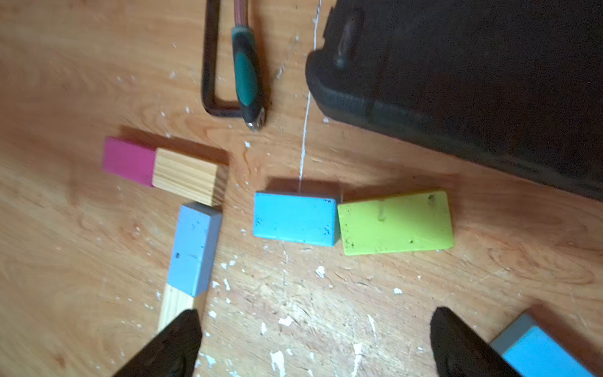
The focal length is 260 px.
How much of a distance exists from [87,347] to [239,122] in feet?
0.890

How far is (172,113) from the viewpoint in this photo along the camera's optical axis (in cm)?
22.6

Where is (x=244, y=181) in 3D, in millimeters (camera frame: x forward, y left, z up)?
(202, 43, 6)

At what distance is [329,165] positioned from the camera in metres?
0.176

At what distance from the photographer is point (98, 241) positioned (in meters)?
0.270

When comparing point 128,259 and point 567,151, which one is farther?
point 128,259

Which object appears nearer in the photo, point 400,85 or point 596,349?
point 400,85

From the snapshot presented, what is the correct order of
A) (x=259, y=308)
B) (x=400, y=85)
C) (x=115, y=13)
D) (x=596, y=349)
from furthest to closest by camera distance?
(x=115, y=13)
(x=259, y=308)
(x=596, y=349)
(x=400, y=85)

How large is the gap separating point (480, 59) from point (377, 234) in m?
0.094

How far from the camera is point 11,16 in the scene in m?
0.314

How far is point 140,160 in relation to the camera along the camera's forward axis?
8.76 inches

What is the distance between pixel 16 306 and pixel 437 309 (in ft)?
1.506

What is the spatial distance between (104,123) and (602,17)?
1.123 ft

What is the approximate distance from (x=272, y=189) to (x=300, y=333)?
9.8cm

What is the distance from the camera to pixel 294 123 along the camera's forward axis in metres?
0.183

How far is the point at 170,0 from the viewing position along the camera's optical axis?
0.221 m

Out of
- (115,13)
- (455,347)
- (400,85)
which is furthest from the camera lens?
(115,13)

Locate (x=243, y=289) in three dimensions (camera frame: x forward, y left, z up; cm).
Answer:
(20.7, 4.4, -7.2)

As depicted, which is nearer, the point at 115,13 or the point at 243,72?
the point at 243,72

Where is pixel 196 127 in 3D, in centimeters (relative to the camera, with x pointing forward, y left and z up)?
(21.7, 8.6, 4.7)

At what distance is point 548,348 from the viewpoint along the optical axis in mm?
122

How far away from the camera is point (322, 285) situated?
0.182 meters

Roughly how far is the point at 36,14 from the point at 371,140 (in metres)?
0.392
